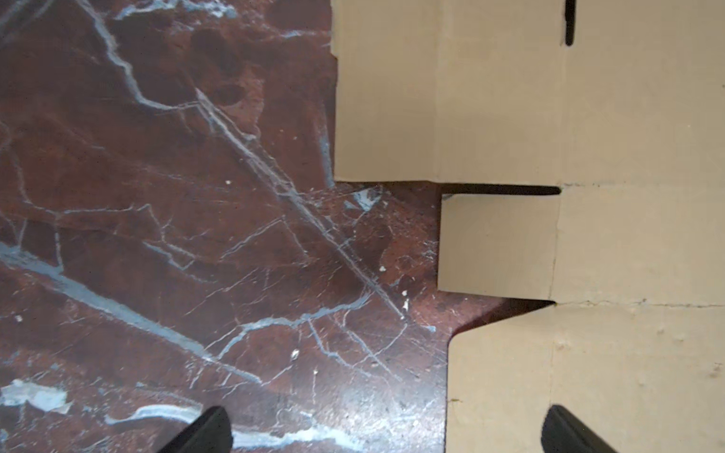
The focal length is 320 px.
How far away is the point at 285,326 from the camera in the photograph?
0.16m

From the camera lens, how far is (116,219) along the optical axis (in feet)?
0.53

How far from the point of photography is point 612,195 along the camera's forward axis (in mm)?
147

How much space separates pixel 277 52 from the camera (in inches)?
6.23

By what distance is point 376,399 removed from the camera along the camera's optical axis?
0.510 feet

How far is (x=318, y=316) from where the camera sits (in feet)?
0.52

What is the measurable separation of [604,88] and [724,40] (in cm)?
5.7

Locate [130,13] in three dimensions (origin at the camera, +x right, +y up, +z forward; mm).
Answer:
(-107, 91, 162)

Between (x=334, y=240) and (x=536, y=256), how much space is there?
0.10m

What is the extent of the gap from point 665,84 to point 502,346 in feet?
0.45

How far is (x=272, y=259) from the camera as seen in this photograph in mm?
158

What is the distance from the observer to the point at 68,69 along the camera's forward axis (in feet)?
0.54

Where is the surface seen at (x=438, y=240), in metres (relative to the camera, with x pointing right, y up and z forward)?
(0.038, -0.007, 0.154)

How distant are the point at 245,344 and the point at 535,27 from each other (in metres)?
0.20

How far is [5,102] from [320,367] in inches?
7.37

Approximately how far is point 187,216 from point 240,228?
2.6 centimetres

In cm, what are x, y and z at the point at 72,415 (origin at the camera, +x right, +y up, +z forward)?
(-14.1, -8.7, 16.3)

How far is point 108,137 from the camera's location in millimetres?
162
